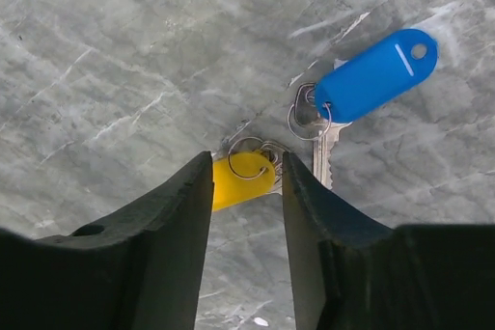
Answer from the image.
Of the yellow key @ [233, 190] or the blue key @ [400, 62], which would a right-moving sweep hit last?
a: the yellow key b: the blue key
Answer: b: the blue key
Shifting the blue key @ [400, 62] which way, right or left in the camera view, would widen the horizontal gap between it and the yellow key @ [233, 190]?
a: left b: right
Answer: b: right
